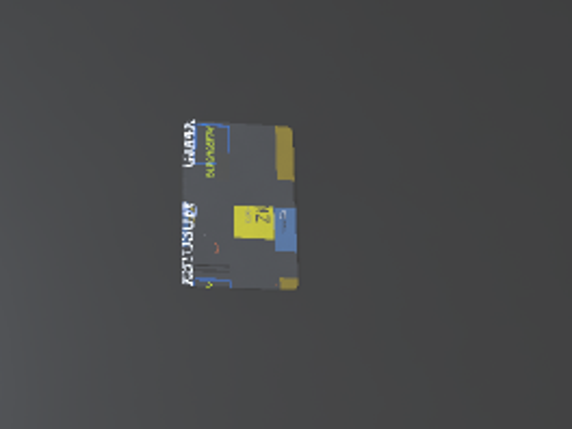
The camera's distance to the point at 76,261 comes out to 0.348 metres.
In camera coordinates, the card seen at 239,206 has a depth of 0.374 metres.
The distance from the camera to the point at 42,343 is 0.330 metres.
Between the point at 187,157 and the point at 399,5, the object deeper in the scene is the point at 399,5.
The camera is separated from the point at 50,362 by 0.328 metres.
